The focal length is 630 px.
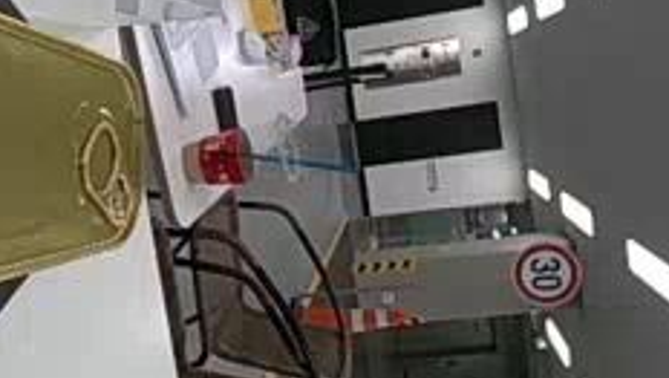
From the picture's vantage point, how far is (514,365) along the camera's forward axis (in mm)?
8745

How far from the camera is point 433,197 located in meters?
8.284

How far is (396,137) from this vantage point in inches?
318.91

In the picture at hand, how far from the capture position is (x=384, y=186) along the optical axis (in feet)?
26.957

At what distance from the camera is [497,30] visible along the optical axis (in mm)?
7820

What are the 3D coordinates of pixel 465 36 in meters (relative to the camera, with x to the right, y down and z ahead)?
(1.621, -1.914, 7.825)

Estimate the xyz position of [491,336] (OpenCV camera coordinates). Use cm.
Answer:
(208.4, 195.4, 873.0)

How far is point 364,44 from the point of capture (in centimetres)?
785.5

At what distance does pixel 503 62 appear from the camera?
790.8 centimetres

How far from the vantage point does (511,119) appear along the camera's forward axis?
8050mm

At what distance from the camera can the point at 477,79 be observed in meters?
7.965
